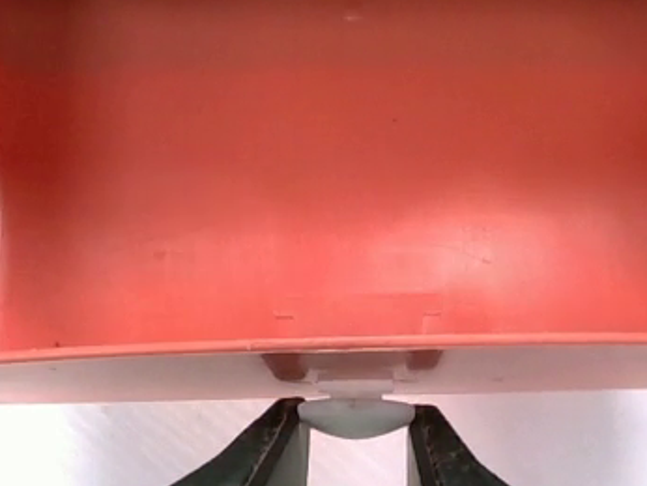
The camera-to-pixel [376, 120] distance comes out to 18.0 centimetres.
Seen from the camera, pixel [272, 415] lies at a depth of 13.3 centimetres.
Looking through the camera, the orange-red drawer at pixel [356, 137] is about 17.9 centimetres away.
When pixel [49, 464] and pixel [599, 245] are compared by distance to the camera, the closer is pixel [599, 245].
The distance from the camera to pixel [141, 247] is 17.1 centimetres.
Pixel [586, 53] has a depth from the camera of 18.2 centimetres.
